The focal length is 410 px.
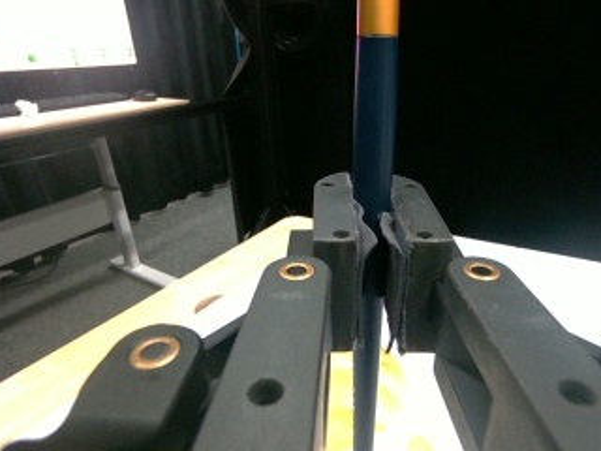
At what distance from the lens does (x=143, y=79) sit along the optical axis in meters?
2.266

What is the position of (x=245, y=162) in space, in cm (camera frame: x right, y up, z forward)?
(-19.5, 22.7, 149.6)

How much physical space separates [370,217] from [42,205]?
2046 mm

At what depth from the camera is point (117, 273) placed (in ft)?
6.190

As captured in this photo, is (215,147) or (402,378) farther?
(215,147)

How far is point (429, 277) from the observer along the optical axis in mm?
82

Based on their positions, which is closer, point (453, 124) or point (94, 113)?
point (453, 124)

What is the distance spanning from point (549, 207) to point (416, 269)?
79.3 centimetres

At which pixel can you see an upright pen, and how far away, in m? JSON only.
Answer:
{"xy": [374, 141], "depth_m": 0.094}

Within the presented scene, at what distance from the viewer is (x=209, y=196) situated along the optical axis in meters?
2.752

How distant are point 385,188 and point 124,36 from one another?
6.060ft

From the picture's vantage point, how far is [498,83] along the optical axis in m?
0.741

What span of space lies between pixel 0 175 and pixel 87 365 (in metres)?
1.613

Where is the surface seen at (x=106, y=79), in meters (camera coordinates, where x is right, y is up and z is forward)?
(-0.890, 0.672, 1.961)

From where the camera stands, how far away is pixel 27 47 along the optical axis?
1.401 metres

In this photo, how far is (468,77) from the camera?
0.778 meters

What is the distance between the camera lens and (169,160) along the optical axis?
7.967 feet

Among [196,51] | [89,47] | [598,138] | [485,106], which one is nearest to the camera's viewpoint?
[598,138]
